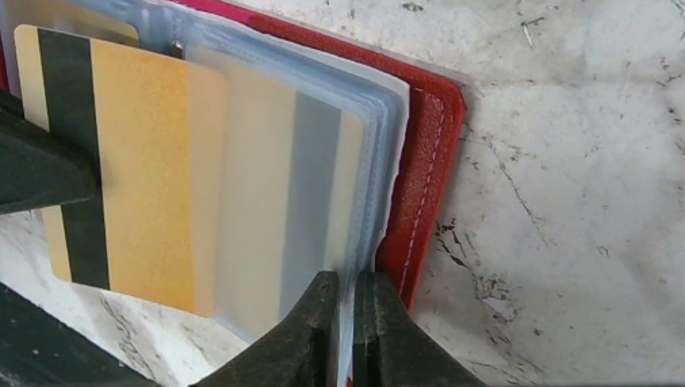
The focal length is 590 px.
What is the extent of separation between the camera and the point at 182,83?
0.493 ft

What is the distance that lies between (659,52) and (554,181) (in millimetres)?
32

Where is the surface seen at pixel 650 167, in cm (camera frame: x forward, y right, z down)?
(10.9, 5.9, -0.5)

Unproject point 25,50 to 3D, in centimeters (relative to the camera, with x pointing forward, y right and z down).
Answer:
(15.3, -8.0, -3.6)

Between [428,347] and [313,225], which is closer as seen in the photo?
[428,347]

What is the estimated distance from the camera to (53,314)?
27.1 cm

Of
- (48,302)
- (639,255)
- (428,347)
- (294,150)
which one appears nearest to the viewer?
(428,347)

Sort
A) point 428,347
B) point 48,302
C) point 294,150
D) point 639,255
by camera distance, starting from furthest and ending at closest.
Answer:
point 48,302, point 294,150, point 639,255, point 428,347

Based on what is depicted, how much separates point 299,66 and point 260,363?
0.071 m

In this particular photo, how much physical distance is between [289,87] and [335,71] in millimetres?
11

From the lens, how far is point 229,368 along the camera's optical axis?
8.7cm

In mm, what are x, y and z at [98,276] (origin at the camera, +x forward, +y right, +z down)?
(187, -76, 26)

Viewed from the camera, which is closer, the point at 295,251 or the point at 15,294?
the point at 295,251

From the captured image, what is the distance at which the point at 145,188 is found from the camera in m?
0.169

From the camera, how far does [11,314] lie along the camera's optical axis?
0.297 meters

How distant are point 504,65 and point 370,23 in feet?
0.104

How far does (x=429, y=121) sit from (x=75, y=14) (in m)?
0.105

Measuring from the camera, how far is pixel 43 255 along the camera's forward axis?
0.833ft

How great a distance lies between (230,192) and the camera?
0.158 m

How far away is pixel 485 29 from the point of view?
117 millimetres

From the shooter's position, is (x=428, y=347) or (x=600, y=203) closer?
(x=428, y=347)

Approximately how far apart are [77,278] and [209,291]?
0.044 meters

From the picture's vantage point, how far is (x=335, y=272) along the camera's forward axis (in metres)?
0.143
